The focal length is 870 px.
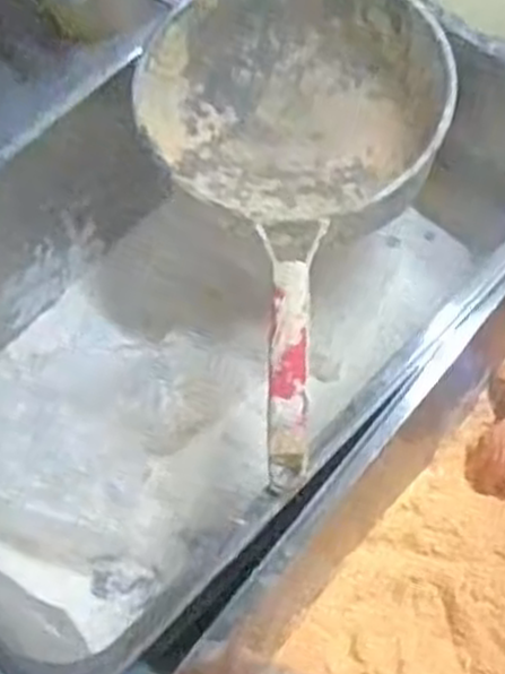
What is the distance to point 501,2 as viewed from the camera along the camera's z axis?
2.959ft

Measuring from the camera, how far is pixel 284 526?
50.6 centimetres

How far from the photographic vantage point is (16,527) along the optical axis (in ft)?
2.03

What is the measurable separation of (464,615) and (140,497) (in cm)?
25.6

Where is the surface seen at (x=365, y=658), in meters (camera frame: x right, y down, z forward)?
(0.075, 0.216, 0.561)

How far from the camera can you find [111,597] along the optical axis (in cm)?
64.1

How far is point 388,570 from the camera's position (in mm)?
600

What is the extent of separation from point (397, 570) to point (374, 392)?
0.498 ft

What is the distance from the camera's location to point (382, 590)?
59.2 cm

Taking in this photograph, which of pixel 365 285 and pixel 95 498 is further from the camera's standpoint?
pixel 365 285

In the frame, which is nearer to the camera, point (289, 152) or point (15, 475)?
point (15, 475)

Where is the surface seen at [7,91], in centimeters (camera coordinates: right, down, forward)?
(-22.9, -22.9, 91.4)

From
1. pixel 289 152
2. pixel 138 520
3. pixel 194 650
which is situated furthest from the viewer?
pixel 289 152

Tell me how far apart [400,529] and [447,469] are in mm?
65

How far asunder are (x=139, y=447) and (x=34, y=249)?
0.18 meters

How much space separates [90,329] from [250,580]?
344 millimetres

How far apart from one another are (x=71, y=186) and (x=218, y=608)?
371 mm

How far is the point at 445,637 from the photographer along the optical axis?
1.892 feet

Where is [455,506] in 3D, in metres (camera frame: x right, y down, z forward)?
(0.152, 0.126, 0.631)

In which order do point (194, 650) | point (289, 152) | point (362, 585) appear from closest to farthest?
1. point (194, 650)
2. point (362, 585)
3. point (289, 152)

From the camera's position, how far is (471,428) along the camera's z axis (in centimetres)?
65.7

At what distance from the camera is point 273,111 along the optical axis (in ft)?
2.45

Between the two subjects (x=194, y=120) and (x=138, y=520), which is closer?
(x=138, y=520)
